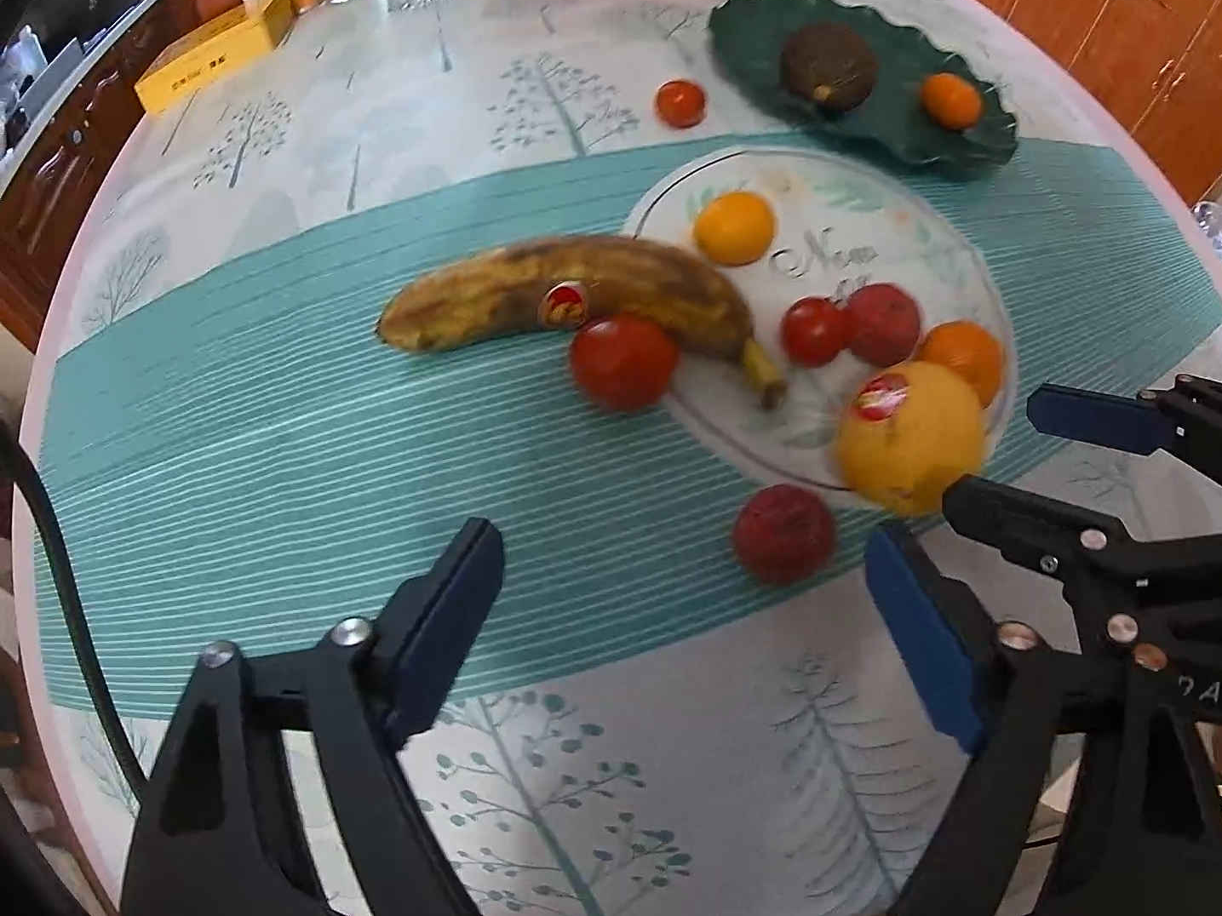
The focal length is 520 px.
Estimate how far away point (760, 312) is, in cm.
21.8
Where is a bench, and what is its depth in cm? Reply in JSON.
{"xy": [256, 458], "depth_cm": 16.2}
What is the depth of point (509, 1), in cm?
34.7
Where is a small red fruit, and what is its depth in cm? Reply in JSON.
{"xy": [784, 532], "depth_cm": 15.2}
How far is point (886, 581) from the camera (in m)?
0.100
